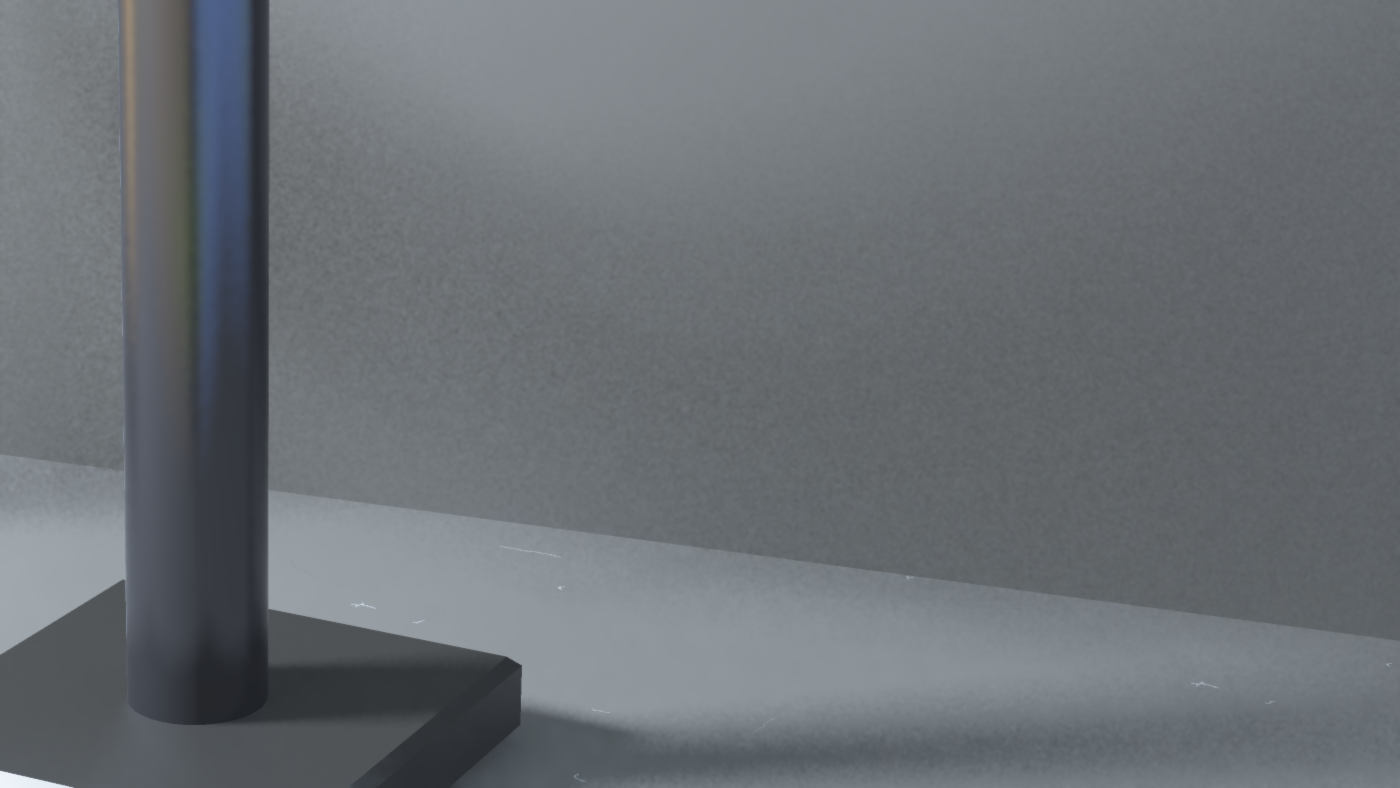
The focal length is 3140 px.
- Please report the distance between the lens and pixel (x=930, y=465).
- 60.9 centimetres
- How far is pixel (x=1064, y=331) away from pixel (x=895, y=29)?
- 6.5 centimetres
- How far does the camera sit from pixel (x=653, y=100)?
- 60.2 centimetres
